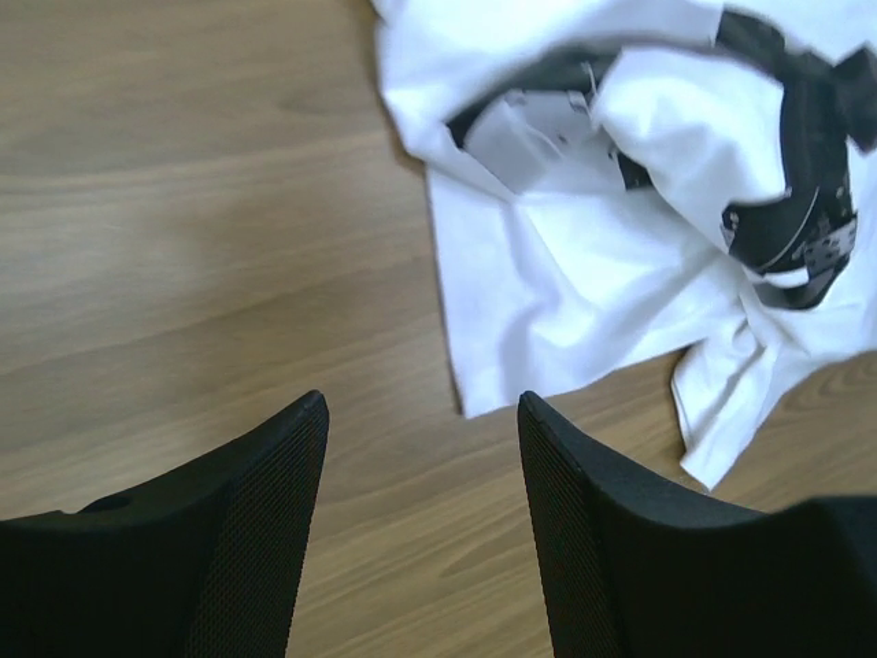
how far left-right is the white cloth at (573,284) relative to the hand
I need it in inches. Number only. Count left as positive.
-2.6
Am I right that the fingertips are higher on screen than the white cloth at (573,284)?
no
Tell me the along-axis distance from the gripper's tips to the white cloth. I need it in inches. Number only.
3.7
